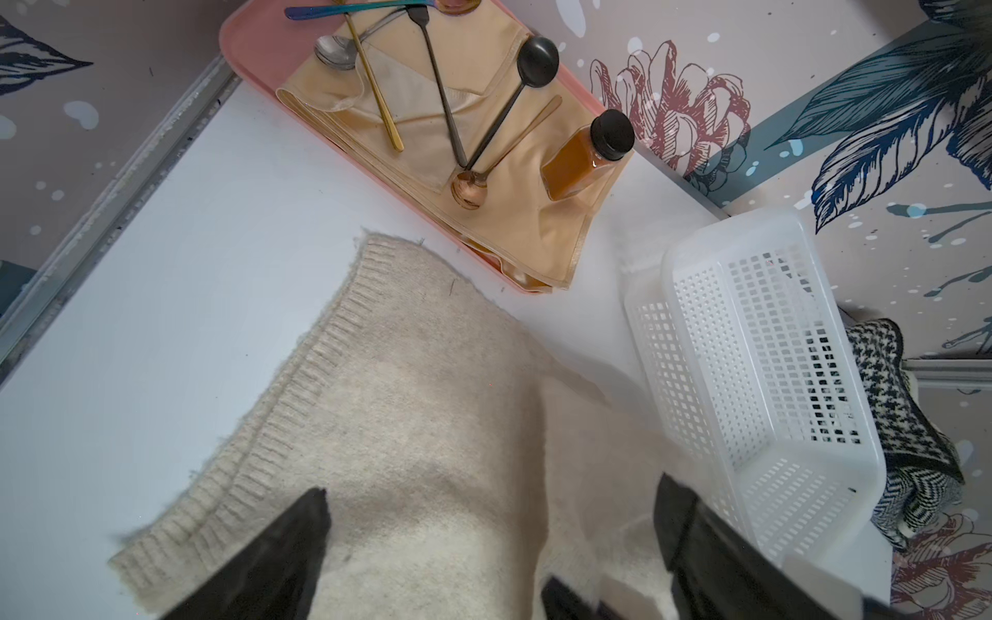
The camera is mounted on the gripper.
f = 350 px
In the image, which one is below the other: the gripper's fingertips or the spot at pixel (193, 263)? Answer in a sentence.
The gripper's fingertips appear below the spot at pixel (193, 263) in the image.
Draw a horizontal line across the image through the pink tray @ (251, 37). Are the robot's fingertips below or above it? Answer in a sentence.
The robot's fingertips appear below the pink tray @ (251, 37) in the image.
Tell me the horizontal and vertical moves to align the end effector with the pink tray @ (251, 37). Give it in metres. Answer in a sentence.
Aiming the tool tip at the pink tray @ (251, 37) without moving forward requires 0.220 meters to the left and 0.148 meters up.
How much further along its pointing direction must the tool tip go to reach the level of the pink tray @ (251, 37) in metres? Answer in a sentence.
Depth-wise, along the approach, the pink tray @ (251, 37) lies in front of the fingers by 0.322 meters.
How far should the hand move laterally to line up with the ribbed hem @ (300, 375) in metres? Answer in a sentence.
The side-to-side move that centers the gripper on the ribbed hem @ (300, 375) is 0.167 meters to the left.
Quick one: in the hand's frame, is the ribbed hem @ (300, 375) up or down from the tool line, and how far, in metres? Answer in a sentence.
The gripper's vertical error to the ribbed hem @ (300, 375), expressed in its own frame, is 0.100 meters down.
